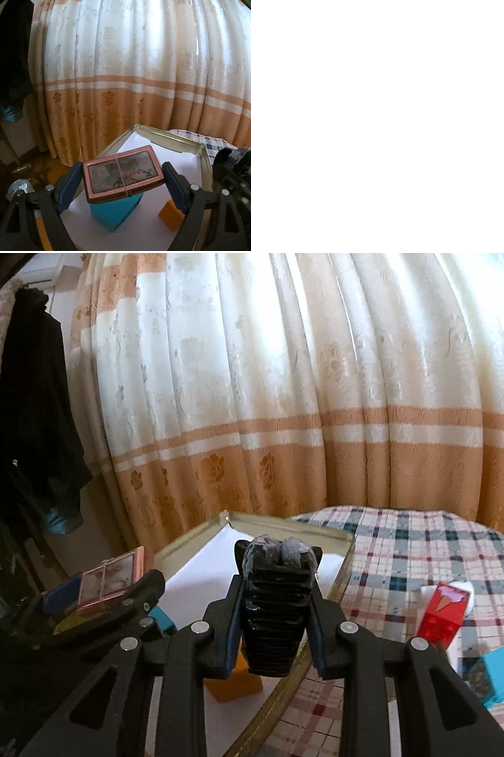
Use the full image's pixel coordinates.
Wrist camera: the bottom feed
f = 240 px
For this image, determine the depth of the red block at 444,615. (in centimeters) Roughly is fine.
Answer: 11 cm
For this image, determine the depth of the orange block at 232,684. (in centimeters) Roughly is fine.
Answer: 13 cm
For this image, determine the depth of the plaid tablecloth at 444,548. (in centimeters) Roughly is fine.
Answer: 24 cm
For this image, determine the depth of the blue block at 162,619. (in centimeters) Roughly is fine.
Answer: 18 cm
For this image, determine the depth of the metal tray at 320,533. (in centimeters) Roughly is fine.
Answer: 28 cm
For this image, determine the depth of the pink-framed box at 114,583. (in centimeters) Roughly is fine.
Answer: 14 cm
